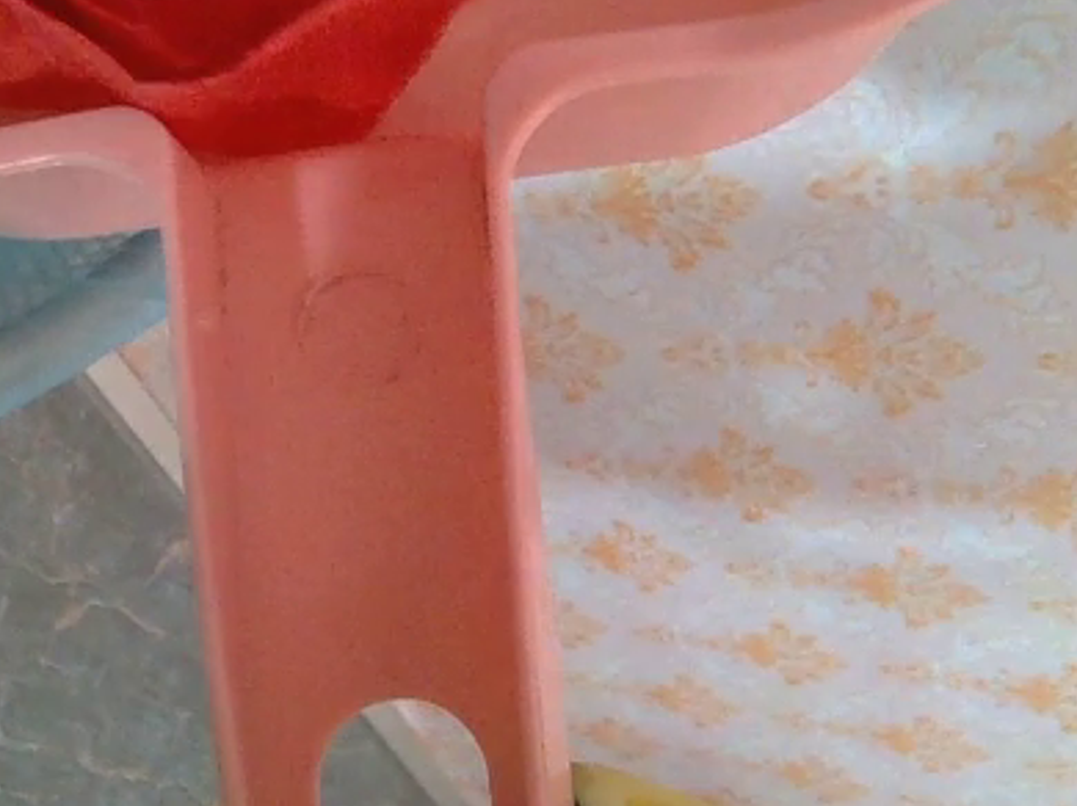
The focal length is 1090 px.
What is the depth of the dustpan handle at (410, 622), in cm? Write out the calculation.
Physical span: about 2.5 cm
Edges: (208, 643), (546, 608)
Apparent span = sqrt((546 - 208)^2 + (643 - 608)^2) = 340 px
Distance from the camera = focal length * physical span / apparent span = 1090 * 2.5 / 340 = 8.0 cm
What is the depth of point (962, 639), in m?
0.474
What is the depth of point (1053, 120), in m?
0.284
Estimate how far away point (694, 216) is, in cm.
35.3
